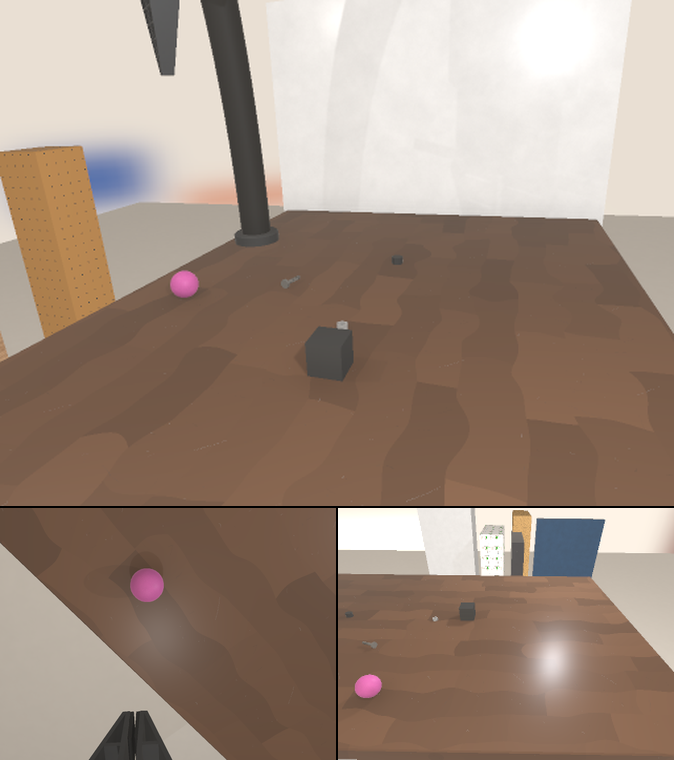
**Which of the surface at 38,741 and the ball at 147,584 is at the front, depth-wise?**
The ball at 147,584.

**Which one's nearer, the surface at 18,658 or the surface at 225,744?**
The surface at 225,744.

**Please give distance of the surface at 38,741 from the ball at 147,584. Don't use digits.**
One hundred forty-nine centimetres.

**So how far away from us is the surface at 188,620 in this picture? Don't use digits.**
Forty-six centimetres.

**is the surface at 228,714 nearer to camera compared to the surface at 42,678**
Yes.

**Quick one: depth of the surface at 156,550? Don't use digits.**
Forty-two centimetres.

